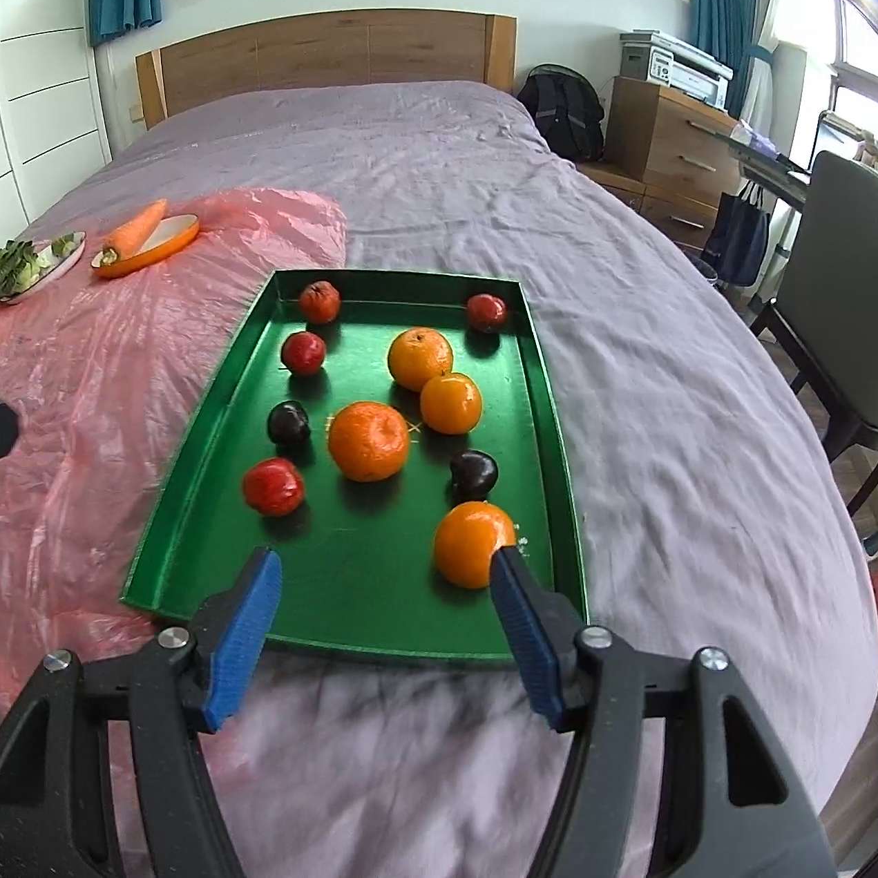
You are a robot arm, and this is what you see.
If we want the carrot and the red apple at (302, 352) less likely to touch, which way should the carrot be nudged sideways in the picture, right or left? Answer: left
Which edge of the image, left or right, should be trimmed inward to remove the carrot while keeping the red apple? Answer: left
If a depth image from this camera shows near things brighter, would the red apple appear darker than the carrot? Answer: no
